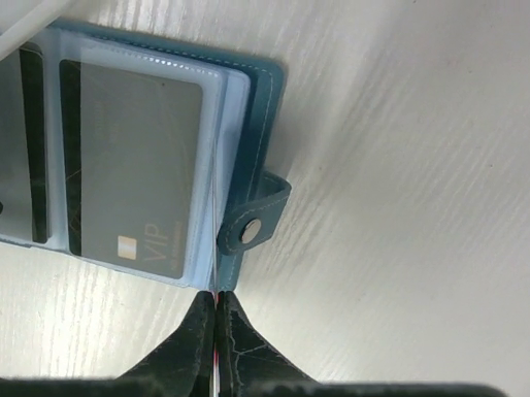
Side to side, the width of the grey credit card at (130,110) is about 5.3 cm.
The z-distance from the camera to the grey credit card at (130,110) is 16.4 cm.
